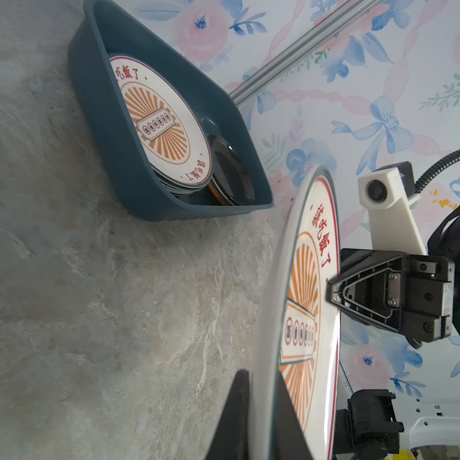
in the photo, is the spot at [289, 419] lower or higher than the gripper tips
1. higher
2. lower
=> 2
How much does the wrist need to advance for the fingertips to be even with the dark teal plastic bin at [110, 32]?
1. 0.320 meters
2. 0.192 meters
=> 1
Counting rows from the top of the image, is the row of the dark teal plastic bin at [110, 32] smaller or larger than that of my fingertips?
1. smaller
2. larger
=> 1
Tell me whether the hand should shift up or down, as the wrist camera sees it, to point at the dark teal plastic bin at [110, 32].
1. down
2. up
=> 2
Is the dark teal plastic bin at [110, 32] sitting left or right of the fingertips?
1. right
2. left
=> 2
